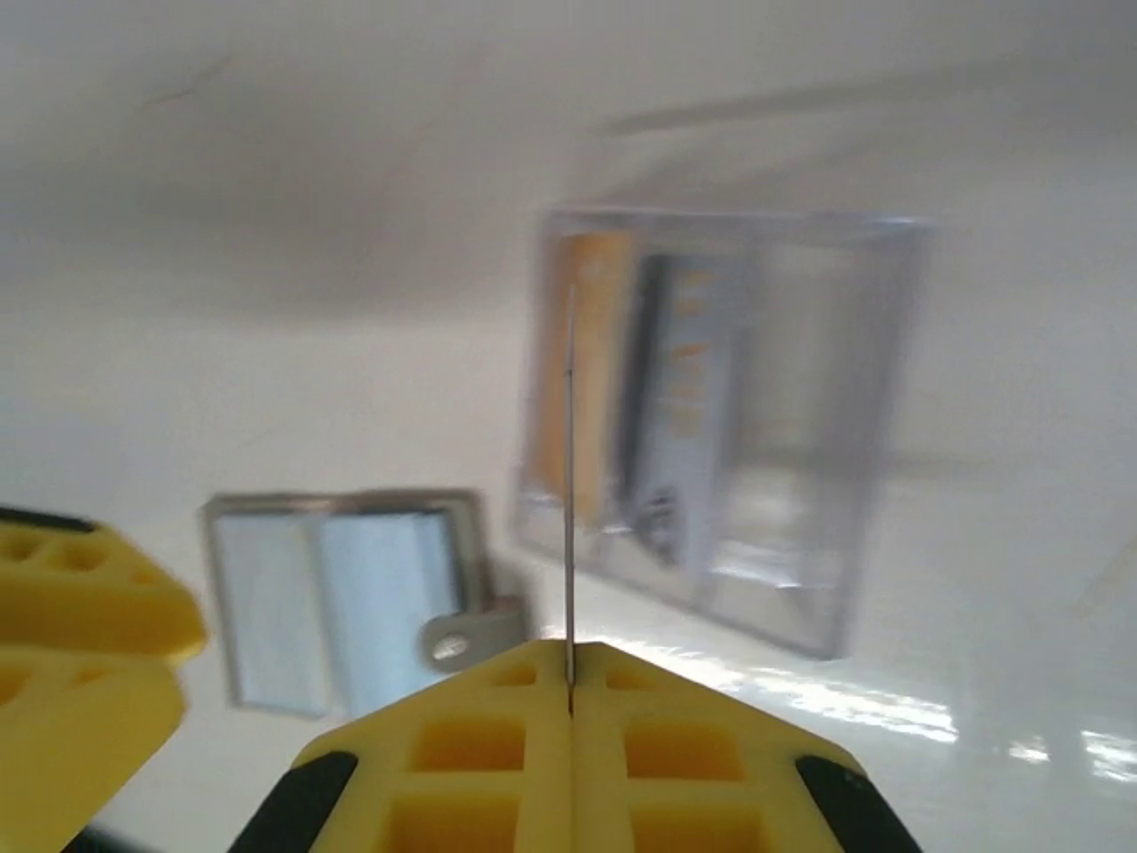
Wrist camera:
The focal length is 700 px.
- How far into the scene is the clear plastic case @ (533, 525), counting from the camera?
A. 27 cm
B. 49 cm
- A
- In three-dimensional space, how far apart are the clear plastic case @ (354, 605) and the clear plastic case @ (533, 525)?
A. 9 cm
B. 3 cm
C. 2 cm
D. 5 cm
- A
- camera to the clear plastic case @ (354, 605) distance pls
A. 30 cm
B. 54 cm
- A
